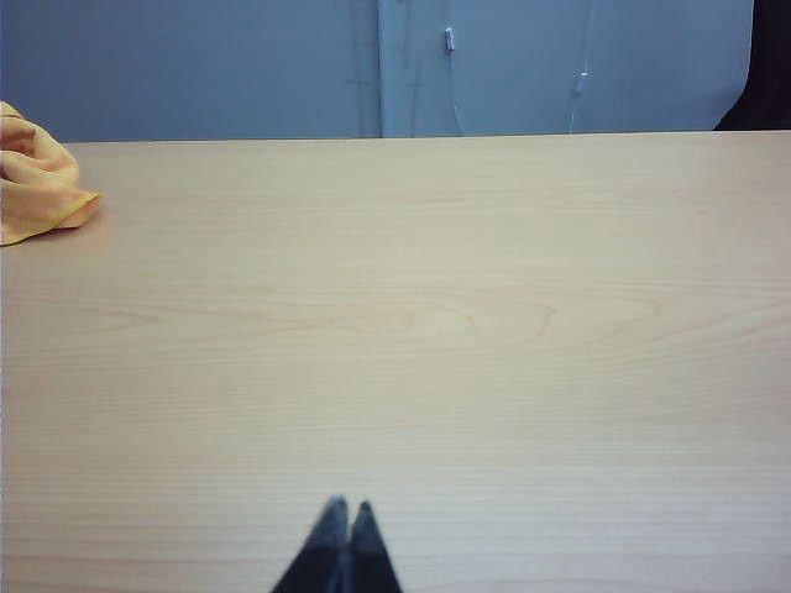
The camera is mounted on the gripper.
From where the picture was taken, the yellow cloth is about 0.478 m away.
